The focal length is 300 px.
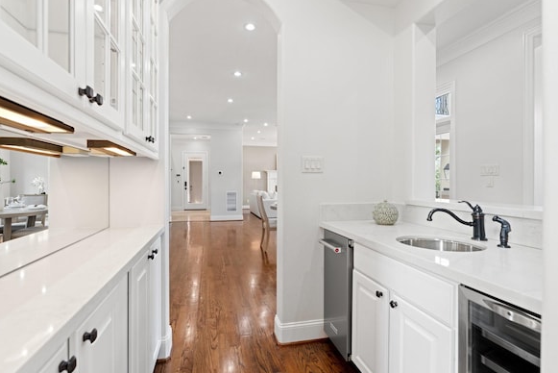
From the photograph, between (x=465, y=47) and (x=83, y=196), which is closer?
(x=83, y=196)

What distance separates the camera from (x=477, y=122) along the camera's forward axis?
329cm

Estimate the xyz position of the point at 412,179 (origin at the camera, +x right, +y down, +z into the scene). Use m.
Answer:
(0.96, -0.05, 2.18)

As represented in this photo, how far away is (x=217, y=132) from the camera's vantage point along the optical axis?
8.62 m

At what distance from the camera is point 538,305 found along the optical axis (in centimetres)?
80

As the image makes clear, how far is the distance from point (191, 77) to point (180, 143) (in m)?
6.79

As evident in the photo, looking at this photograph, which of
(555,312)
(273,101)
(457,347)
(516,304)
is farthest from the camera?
(273,101)

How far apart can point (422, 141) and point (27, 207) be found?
228 centimetres

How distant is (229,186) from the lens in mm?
8666

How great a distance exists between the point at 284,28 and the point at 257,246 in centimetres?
382

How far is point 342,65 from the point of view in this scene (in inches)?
89.2

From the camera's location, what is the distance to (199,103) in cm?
641

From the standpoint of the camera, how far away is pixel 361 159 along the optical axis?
7.59 ft

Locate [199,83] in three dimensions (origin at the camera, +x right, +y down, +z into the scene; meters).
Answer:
(-1.38, -1.79, 5.14)

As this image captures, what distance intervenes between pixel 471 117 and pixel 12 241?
13.1 ft

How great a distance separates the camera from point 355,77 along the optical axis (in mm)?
2291

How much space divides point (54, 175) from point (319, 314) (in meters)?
1.93

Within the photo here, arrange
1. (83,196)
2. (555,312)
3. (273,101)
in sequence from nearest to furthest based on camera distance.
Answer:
1. (555,312)
2. (83,196)
3. (273,101)

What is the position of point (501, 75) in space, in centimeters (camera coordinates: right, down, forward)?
(221, -110, 302)

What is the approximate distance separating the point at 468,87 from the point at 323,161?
2.35 m

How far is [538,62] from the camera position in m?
2.76

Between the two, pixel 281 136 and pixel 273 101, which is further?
pixel 273 101

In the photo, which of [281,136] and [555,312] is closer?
[555,312]
